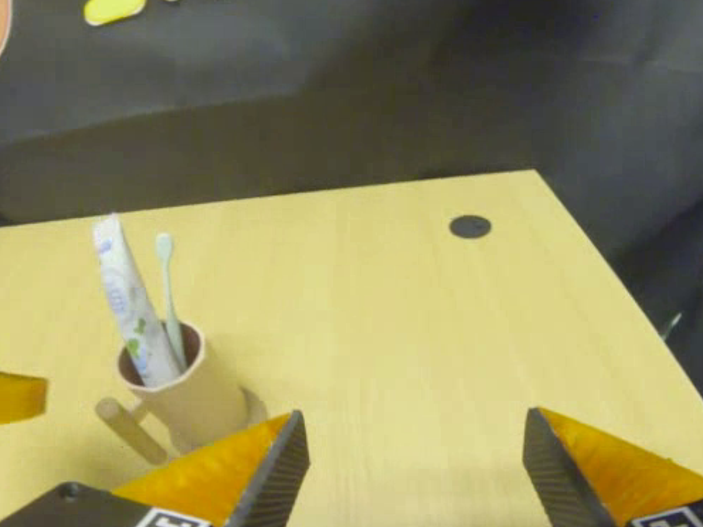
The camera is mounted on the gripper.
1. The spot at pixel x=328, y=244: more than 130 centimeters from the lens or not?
Nope.
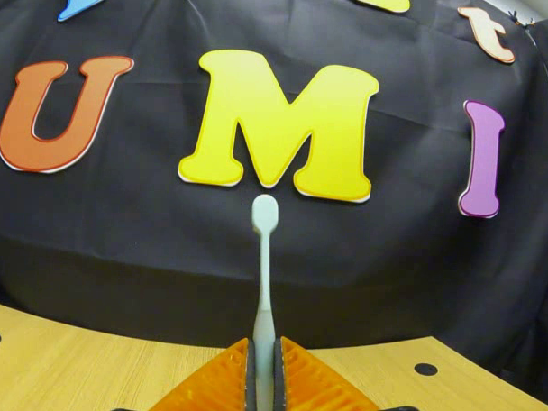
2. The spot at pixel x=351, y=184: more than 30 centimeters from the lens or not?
Yep.
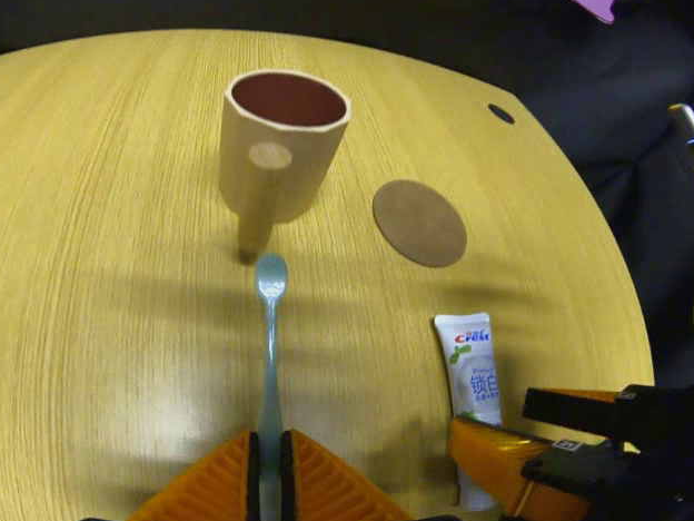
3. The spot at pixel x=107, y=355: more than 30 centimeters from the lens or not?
Nope.
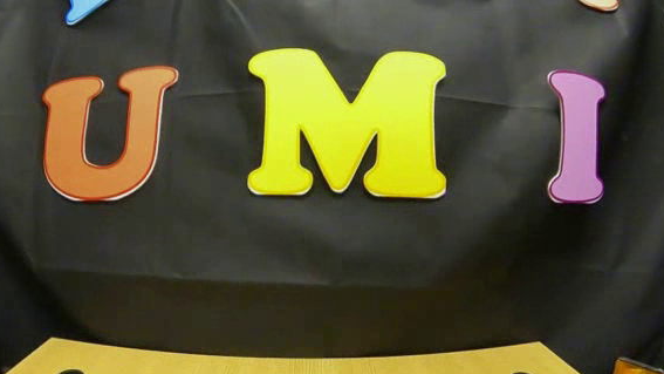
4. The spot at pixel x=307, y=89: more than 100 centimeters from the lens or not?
Nope.
